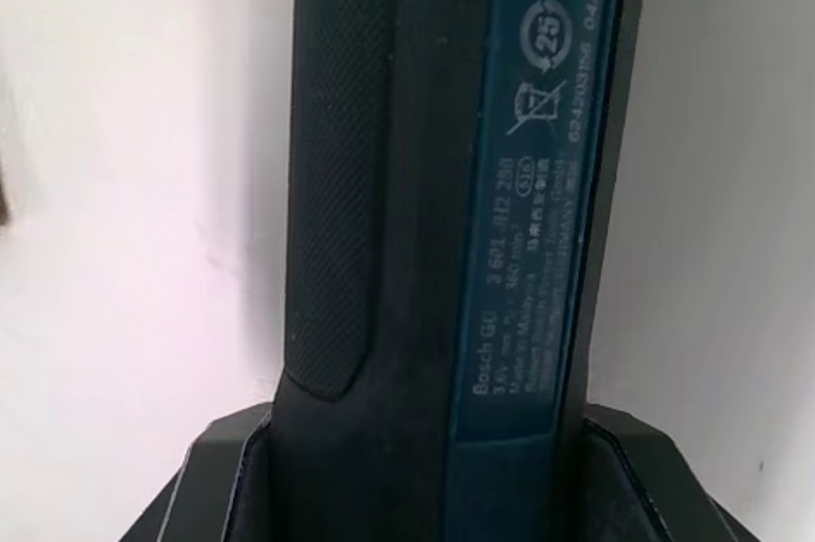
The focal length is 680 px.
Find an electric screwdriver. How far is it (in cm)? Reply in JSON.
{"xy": [451, 92], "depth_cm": 6.1}
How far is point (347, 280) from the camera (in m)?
0.069
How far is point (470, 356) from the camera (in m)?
0.067
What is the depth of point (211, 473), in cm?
7.4
